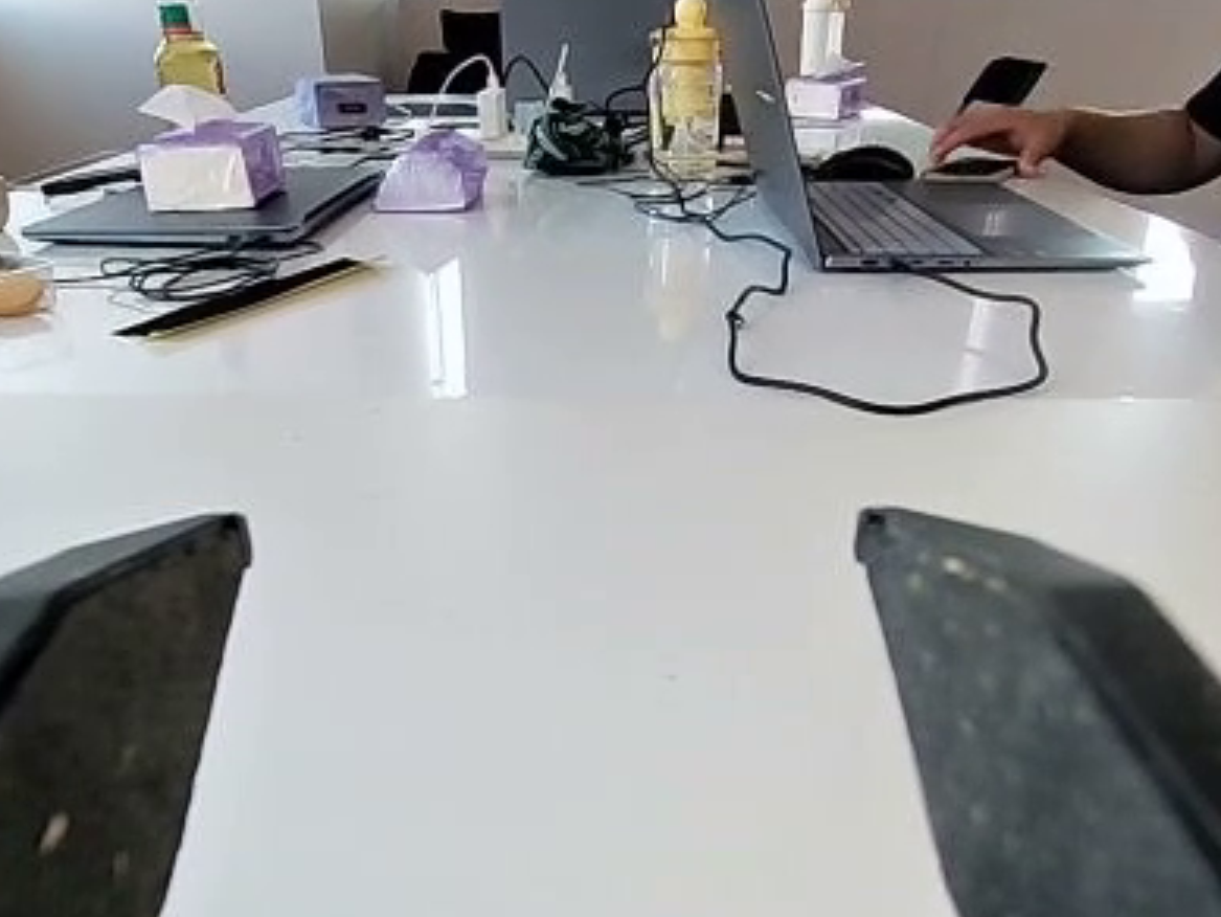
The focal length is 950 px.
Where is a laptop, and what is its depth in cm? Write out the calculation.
Position in the image: (315, 196)
Edge pixels: (43, 241), (373, 194)
Size in the image = √((373 - 43)² + (241 - 194)²) = 333 px
True size ≈ 30.1 cm
Distance from the camera = focal length × true size / size in the image = 950 × 30.1 / 333 = 85.9 cm
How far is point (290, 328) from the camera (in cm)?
59.9
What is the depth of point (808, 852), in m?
0.228
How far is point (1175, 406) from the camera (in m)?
0.473
